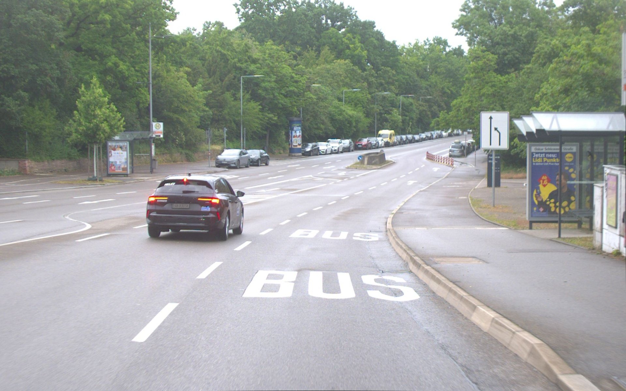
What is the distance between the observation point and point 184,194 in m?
23.3

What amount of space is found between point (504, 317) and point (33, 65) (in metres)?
63.2

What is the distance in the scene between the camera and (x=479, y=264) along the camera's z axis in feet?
56.5

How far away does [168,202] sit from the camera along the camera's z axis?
23.3 metres

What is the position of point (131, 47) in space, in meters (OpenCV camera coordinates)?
(-12.59, -10.09, 78.43)

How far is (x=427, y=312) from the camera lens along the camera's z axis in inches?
494

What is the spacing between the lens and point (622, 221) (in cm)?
1880

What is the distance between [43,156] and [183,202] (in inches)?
1935

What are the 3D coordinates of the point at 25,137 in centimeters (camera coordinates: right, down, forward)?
(-1785, -335, 6988)

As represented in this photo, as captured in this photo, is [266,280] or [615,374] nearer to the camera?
[615,374]

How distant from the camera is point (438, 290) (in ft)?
49.3

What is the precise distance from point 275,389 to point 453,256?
11467 mm

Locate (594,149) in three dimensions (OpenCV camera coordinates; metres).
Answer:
(7.36, -1.08, 28.97)

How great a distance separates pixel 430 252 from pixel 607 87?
49.5 feet

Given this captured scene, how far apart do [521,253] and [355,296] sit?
6.11 metres

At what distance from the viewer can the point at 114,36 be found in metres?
77.5

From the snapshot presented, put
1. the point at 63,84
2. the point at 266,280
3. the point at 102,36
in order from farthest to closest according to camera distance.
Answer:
the point at 102,36
the point at 63,84
the point at 266,280

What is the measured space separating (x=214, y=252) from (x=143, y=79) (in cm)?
5820

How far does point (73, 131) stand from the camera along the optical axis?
74.5m

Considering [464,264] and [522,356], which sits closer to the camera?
[522,356]

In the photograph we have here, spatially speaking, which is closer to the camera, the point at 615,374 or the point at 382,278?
the point at 615,374

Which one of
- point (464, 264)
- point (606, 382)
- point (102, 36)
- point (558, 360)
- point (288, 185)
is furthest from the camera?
point (102, 36)

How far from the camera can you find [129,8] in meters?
77.8
